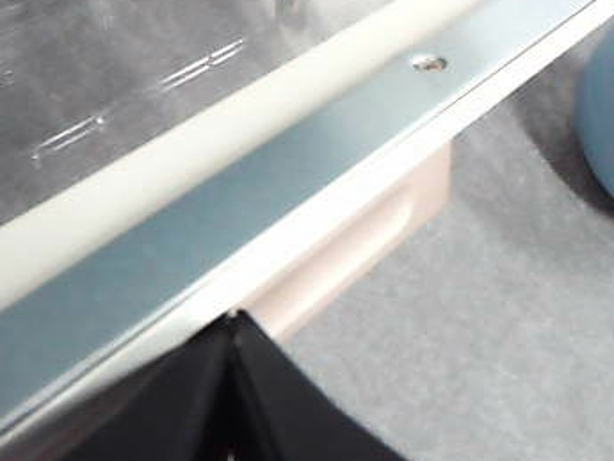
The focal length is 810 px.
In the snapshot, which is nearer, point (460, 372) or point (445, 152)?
point (445, 152)

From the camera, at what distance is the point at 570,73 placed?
0.38 meters

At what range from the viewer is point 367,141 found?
5.58 inches

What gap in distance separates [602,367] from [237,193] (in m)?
0.24

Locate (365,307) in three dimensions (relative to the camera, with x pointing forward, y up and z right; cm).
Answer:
(29.2, -2.7, 2.0)

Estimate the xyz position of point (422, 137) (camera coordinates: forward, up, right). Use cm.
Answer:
(14.5, 1.6, 2.0)

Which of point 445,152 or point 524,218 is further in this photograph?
point 524,218

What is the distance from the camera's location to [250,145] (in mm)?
158

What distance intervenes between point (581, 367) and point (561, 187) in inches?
3.00

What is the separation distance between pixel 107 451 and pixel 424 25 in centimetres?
13.2

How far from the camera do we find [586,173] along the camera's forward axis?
36.8cm

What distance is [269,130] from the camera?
0.16 meters

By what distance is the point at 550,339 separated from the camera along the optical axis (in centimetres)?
32.8

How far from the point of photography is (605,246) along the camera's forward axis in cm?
35.9

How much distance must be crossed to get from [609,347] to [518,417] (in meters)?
0.06

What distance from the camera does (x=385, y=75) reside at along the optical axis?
0.16 metres

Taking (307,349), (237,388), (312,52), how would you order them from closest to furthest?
(237,388) < (312,52) < (307,349)

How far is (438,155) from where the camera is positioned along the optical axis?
0.16 metres

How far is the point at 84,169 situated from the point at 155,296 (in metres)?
0.09

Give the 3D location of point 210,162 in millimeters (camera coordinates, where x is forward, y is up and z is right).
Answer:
(155, 13, -19)

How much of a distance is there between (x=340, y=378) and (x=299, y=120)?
0.14m

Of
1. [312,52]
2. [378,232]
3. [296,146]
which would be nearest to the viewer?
[296,146]

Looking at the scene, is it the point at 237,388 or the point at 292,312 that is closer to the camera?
the point at 237,388
